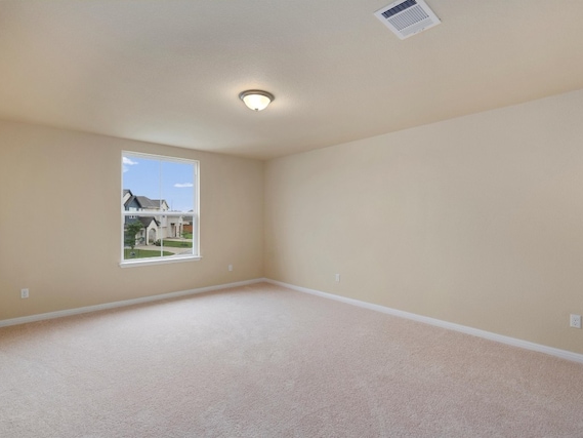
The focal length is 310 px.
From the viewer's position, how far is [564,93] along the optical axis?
9.20ft

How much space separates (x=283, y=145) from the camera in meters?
4.90

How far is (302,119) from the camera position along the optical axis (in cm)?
362

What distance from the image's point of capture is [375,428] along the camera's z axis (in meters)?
1.89

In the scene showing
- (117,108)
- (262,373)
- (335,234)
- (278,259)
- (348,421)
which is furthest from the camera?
(278,259)

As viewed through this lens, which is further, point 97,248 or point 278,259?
point 278,259

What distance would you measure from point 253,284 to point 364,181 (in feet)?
9.59

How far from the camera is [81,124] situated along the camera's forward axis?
3881 mm

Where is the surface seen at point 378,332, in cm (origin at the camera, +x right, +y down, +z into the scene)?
(99, 128, 346)

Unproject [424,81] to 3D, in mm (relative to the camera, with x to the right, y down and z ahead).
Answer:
(1141, -1172, 2608)

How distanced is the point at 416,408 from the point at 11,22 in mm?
3508

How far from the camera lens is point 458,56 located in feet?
7.27

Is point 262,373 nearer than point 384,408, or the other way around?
point 384,408

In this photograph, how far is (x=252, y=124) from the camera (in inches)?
151

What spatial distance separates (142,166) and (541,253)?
5228mm

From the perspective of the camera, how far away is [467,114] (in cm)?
340

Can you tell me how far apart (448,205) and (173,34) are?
3230 mm

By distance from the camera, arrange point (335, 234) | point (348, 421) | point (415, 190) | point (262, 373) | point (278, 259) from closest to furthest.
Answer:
point (348, 421) < point (262, 373) < point (415, 190) < point (335, 234) < point (278, 259)

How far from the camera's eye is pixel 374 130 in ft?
13.4

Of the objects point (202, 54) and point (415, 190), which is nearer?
point (202, 54)

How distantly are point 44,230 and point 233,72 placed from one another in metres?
3.33

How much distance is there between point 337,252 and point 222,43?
3.47m

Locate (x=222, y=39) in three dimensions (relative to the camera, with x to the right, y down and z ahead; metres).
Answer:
(-0.44, -1.17, 2.03)
